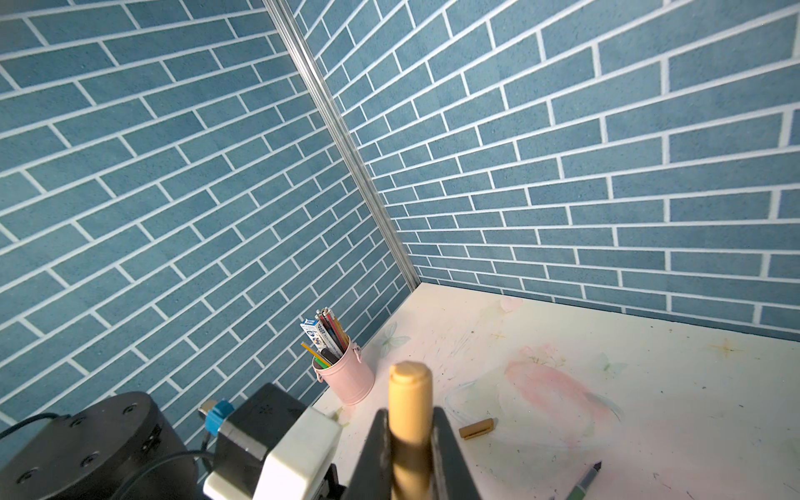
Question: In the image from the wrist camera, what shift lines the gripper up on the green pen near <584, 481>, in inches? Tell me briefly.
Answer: About 8.9 inches to the right and 12.0 inches down.

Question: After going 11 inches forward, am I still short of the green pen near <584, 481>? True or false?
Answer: False.

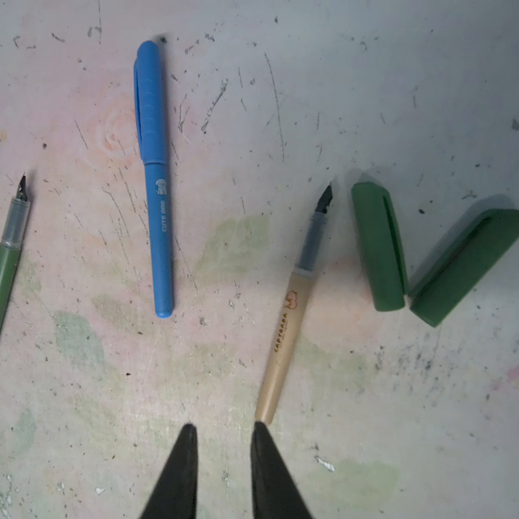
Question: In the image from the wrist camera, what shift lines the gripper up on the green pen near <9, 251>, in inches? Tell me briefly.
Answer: About 5.3 inches to the left and 0.5 inches up.

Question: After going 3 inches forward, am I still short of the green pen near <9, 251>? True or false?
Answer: True.

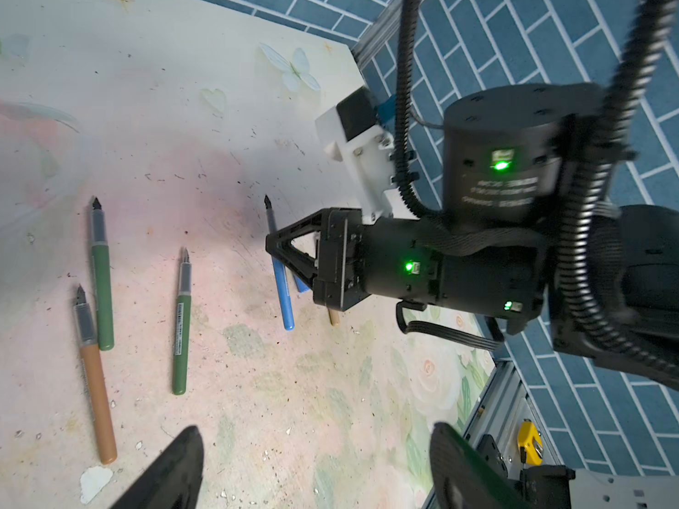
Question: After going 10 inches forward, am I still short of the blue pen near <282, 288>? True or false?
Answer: False.

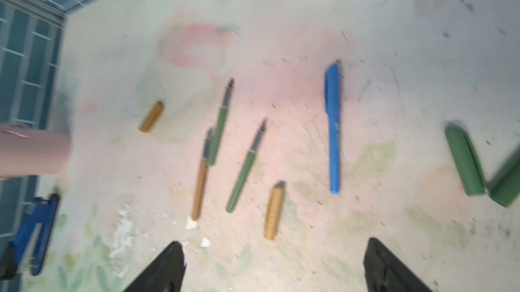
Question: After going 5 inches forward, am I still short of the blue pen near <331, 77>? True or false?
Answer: True.

